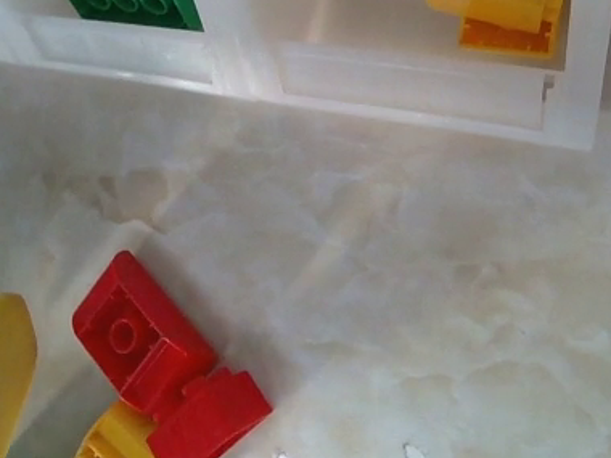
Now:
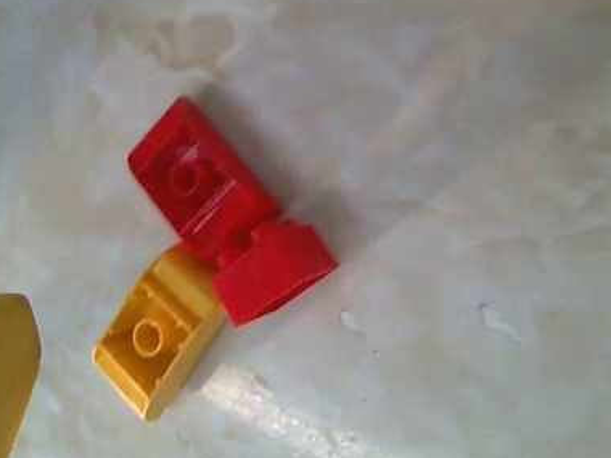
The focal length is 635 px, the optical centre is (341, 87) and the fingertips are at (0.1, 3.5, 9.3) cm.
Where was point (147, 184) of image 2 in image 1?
[88, 343]
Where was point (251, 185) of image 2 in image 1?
[184, 339]
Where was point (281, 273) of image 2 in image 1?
[211, 430]
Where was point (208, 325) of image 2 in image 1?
out of view
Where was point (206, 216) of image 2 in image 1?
[143, 373]
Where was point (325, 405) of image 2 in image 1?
out of view
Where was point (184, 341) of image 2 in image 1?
out of view
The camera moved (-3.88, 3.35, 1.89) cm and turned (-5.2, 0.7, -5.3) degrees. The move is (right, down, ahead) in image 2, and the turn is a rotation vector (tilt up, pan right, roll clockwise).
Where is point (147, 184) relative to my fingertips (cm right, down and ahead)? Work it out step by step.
Match in image 1: (88, 343)
Lens distortion: small
Corrected for the turn = (88, 343) rotated by (5.2, -0.7, 5.3) degrees = (67, 256)
Disparity in x = 67 - 147 = -80 px
Pixels from centre = 67 - 341 = -274 px
Depth = (focal length · move right - pixels from centre · move ahead) / disparity = (635 · (-3.88) - (-274) · 1.89) / (-80) = (-2463.8 - (-517.86)) / (-80) = -1945.94 / (-80) = 24.3 cm
Right of the camera = (x - centre x) · depth / focal length = (147 - 341) · 24.3 / 635 = -7.4 cm
Down from the camera = (y - centre y) · depth / focal length = (184 - 87) · 24.3 / 635 = 3.7 cm
From the fingertips = (right, down, depth) - fingertips = (-7.4, 3.7, 24.3) - (0.1, 3.5, 9.3) = (-7.5, 0.2, 15.0) cm
Would closing now pinch that exact spot? no
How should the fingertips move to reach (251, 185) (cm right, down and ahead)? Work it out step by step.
Match in image 1: (184, 339)
Lens distortion: small
Corrected for the turn = (184, 339) rotated by (5.2, -0.7, 5.3) degrees = (161, 260)
Disparity in x = 161 - 251 = -90 px
Pixels from centre = 161 - 341 = -180 px
Depth = (focal length · move right - pixels from centre · move ahead) / disparity = (635 · (-3.88) - (-180) · 1.89) / (-90) = (-2463.8 - (-340.2)) / (-90) = -2123.6 / (-90) = 23.6 cm
Right of the camera = (x - centre x) · depth / focal length = (251 - 341) · 23.6 / 635 = -3.3 cm
Down from the camera = (y - centre y) · depth / focal length = (185 - 87) · 23.6 / 635 = 3.6 cm
From the fingertips = (right, down, depth) - fingertips = (-3.3, 3.6, 23.6) - (0.1, 3.5, 9.3) = (-3.4, 0.1, 14.3) cm
Would closing now pinch that exact spot? no
